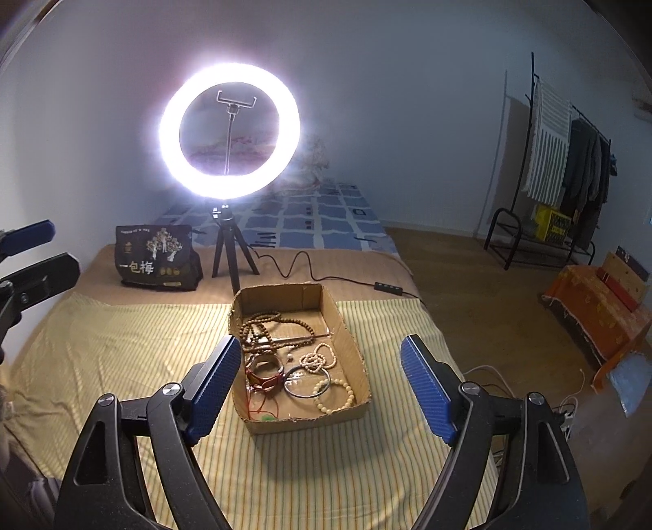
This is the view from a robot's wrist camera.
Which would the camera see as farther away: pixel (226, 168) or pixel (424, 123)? pixel (424, 123)
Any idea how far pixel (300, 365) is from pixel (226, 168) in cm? 37.5cm
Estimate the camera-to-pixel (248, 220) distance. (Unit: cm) 94.8cm
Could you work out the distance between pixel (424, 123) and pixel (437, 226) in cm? 84.1cm
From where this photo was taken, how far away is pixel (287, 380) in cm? 35.8cm
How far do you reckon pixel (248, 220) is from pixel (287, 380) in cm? 73.4cm
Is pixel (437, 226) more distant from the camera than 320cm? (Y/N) N
